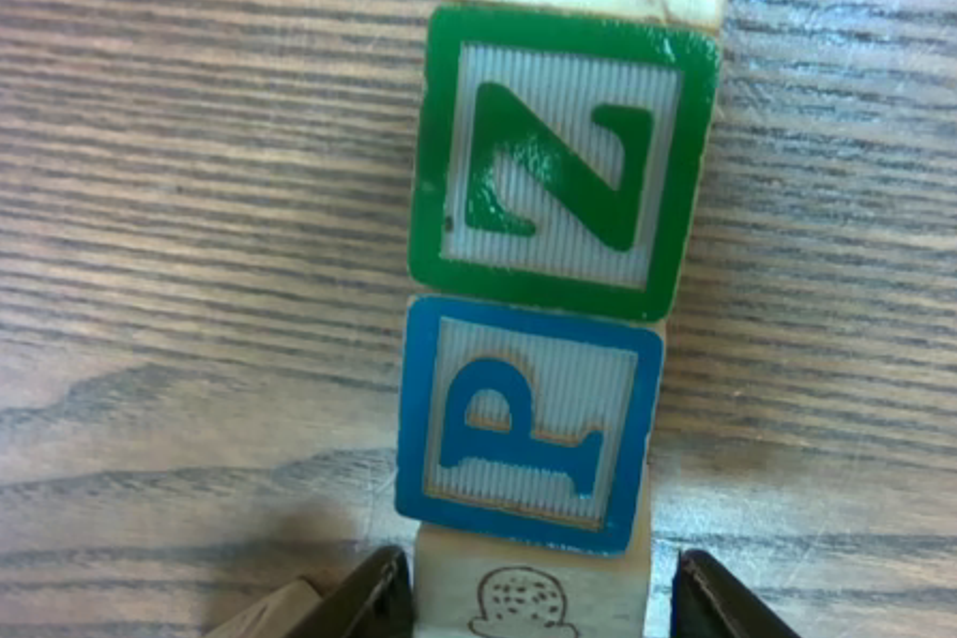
1. How much lateral travel brings the tool tip in line with the cone cube near (x=527, y=619) (centimetres)? Digits only. Positive means right.
-0.1
